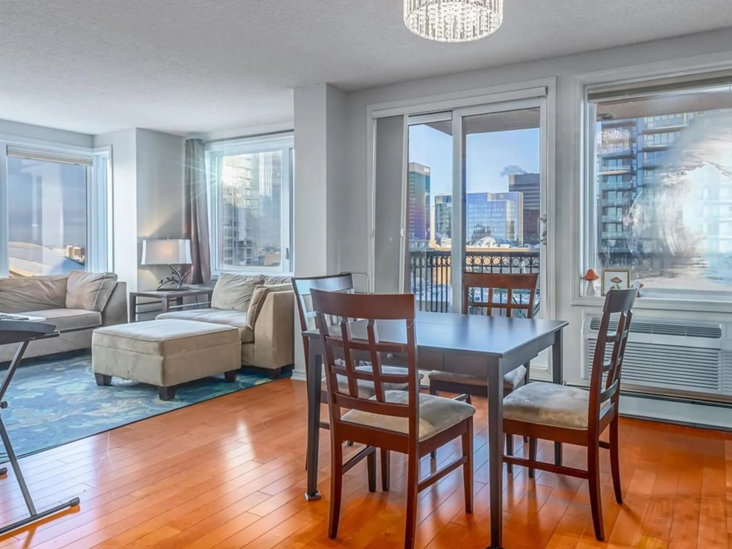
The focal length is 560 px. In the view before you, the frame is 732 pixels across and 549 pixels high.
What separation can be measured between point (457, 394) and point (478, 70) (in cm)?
248

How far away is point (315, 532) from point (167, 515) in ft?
2.14

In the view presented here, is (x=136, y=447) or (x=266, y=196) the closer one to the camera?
(x=136, y=447)

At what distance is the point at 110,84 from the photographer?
4886 mm

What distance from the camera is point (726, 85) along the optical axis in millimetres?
3174

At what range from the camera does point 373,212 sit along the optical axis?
15.5 ft

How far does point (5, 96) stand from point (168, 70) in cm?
191

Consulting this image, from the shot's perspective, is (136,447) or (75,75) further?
(75,75)

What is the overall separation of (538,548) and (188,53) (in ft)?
12.0

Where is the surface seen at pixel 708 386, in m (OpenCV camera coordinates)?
(2.08, 0.68, 3.18)

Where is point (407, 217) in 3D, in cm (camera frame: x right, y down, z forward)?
(36, -46, 458)

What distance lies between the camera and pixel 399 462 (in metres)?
2.95

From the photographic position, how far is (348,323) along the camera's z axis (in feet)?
7.94

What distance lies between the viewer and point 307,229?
15.7 ft

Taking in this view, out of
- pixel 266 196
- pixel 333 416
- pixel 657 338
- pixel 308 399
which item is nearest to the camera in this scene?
pixel 333 416

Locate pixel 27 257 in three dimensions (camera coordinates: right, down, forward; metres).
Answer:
(-3.61, -0.20, 6.73)

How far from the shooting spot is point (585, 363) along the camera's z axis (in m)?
3.67

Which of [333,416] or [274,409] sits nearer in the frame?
[333,416]

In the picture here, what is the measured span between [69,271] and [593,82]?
6.14 metres

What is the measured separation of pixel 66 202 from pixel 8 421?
3.85m

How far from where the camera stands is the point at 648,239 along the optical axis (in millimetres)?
3510

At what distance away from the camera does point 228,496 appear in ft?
8.61

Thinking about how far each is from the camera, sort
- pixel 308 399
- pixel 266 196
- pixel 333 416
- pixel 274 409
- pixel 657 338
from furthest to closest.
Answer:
pixel 266 196 → pixel 274 409 → pixel 657 338 → pixel 308 399 → pixel 333 416
